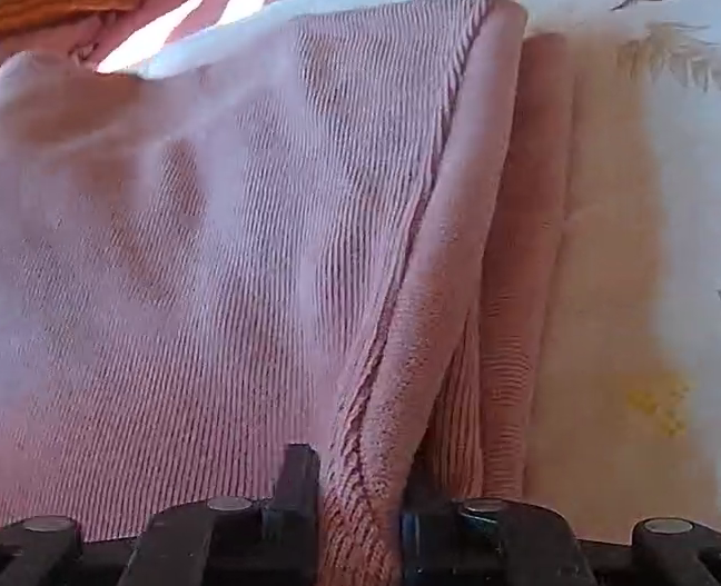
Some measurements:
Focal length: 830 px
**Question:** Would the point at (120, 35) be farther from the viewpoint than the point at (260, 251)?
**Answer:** yes

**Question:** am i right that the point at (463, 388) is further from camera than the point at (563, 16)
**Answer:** no

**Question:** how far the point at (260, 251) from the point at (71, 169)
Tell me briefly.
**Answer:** It comes to 0.091 meters.

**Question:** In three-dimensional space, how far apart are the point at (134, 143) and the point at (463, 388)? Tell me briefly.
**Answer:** Best guess: 0.136 meters.

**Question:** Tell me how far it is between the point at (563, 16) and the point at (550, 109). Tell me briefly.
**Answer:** My estimate is 0.058 meters.

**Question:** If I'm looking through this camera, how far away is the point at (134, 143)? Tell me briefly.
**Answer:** It's 0.239 meters away.

